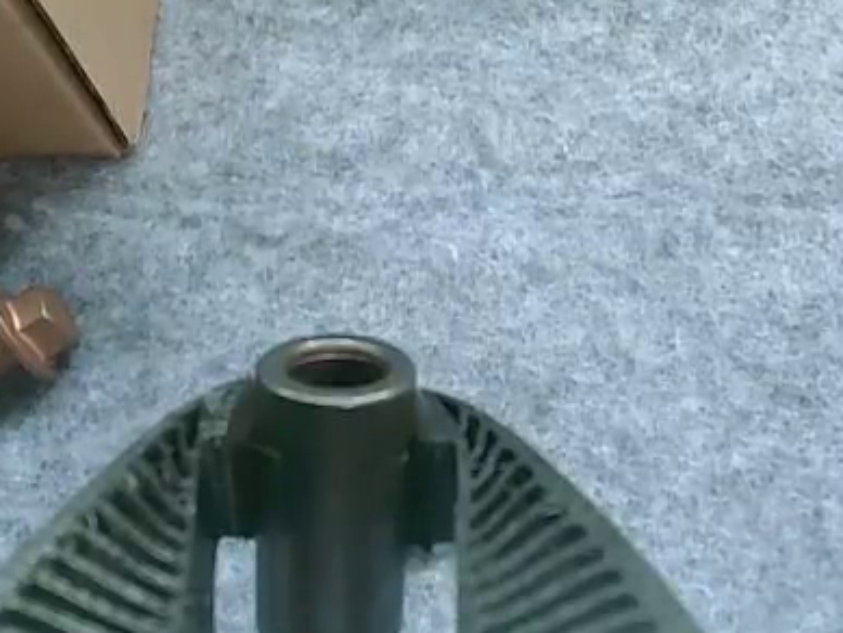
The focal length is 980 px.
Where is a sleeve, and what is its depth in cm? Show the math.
Pixel: (321, 504)
Edges: (231, 494), (410, 505)
Apparent span = √((410 − 231)² + (505 − 494)²) = 179 px
Physical span ≈ 2.1 cm
Depth = focal length × physical span ÷ apparent span = 980 × 2.1 ÷ 179 = 11.5 cm
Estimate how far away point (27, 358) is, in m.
0.19
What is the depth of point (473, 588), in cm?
9.4
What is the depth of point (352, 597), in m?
0.12
